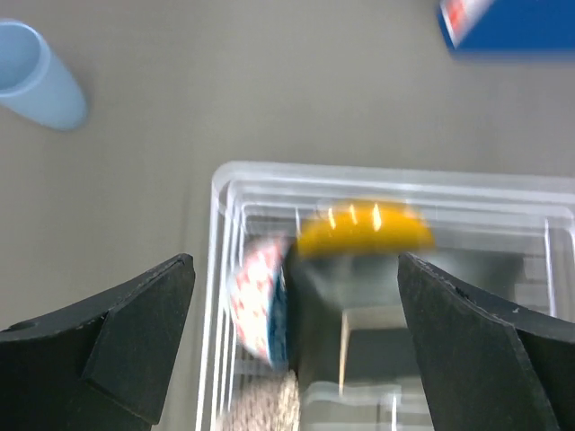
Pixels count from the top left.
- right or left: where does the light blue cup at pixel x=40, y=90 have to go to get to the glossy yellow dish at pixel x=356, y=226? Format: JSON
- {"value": "right"}
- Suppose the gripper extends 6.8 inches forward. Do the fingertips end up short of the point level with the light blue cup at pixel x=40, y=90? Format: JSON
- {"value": true}
